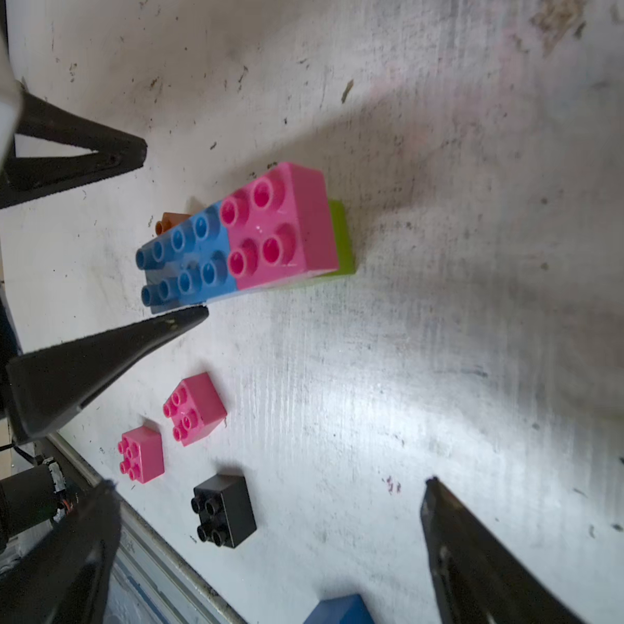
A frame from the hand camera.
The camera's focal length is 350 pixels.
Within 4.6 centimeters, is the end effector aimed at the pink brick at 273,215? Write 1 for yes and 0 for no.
0
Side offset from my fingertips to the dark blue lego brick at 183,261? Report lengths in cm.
3.8 centimeters left, roughly.
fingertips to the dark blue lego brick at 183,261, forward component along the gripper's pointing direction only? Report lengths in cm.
It's 7.5 centimeters.
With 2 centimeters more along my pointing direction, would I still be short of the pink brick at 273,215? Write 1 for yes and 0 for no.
1
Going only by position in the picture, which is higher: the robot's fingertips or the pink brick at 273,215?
The pink brick at 273,215 is higher in the picture.
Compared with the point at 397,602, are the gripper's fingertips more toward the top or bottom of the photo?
The gripper's fingertips are closer to the top edge than the point at 397,602.
